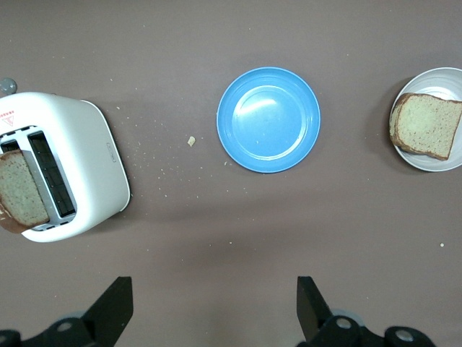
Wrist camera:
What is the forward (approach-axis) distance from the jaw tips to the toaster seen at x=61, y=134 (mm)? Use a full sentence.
Measured along the approach axis, the fingertips are short of the toaster seen at x=61, y=134 by 246 mm.
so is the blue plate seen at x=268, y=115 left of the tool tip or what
No.
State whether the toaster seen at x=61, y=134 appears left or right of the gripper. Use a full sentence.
To reach the toaster seen at x=61, y=134, the hand has to go left.
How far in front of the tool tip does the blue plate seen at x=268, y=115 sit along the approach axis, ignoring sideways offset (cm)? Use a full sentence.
The forward offset of the blue plate seen at x=268, y=115 from the gripper's fingertips along the approach axis is 39.4 cm.
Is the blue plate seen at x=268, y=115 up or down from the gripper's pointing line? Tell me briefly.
Move up.
